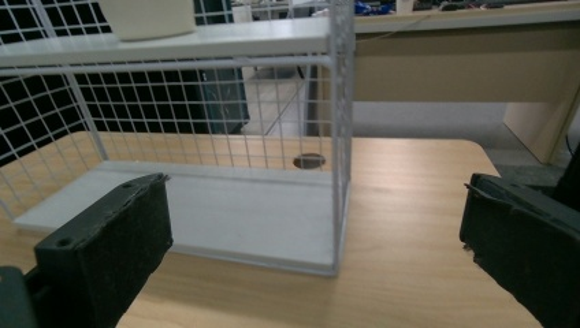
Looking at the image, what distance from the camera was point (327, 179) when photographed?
0.376 meters

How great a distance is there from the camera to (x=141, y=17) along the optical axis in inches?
8.98

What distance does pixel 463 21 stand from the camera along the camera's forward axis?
134.7 cm

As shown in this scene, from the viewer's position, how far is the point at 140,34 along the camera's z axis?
23.5 centimetres

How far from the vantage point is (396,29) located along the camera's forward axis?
1.447 m
